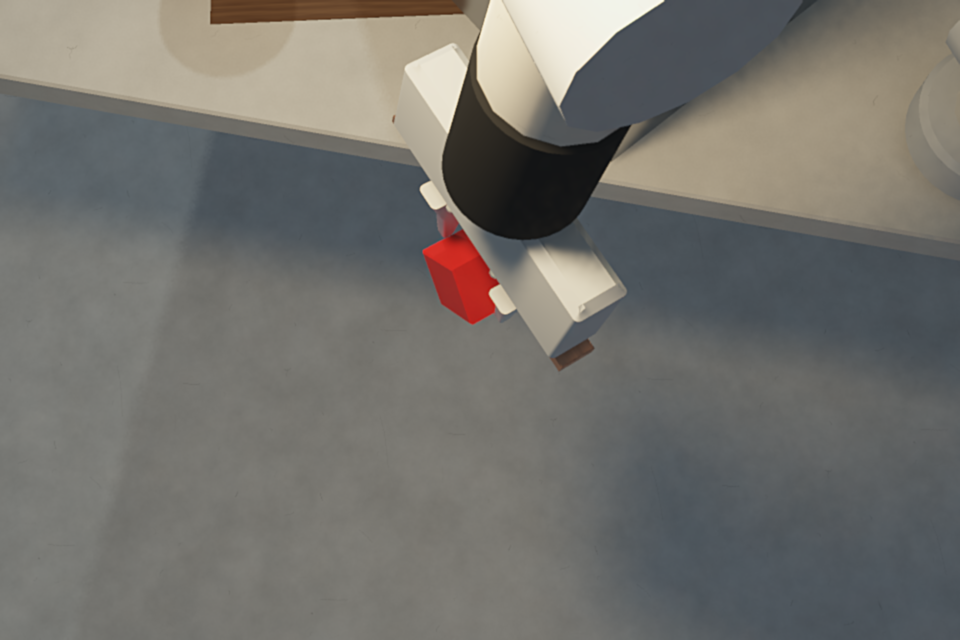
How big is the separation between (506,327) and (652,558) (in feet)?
1.009

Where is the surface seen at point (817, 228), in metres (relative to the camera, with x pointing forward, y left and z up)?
(0.771, -0.209, 0.057)

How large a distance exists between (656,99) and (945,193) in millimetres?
464

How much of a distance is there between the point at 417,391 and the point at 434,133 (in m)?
0.942

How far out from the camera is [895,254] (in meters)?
1.457

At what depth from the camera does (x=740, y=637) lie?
1340 mm

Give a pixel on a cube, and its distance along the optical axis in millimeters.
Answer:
(461, 277), 553 millimeters

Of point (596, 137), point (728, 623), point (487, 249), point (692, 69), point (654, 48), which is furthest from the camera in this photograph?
point (728, 623)

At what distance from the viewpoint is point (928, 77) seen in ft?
2.447

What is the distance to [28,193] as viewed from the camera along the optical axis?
1.498 meters

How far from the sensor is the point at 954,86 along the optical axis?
0.740 metres

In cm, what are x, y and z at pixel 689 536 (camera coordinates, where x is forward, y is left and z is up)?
(137.1, -23.0, -23.8)

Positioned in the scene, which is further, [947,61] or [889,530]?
[889,530]

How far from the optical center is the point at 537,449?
4.595ft

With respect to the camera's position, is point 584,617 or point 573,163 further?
point 584,617

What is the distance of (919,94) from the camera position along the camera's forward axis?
2.452 feet

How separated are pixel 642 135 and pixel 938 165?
0.175 meters

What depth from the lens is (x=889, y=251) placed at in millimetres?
1458
